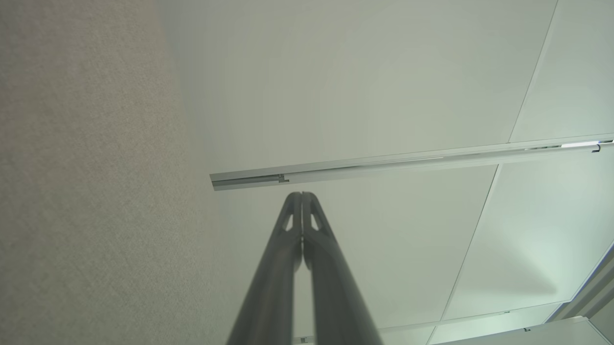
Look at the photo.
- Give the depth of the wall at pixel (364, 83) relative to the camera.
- 523 millimeters
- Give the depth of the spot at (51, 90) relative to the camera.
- 142 millimeters
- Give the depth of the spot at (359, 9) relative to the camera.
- 464 millimeters
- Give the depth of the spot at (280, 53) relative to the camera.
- 480 millimeters
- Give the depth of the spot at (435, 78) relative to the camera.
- 527 millimeters
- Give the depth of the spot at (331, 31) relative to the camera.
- 464 millimeters
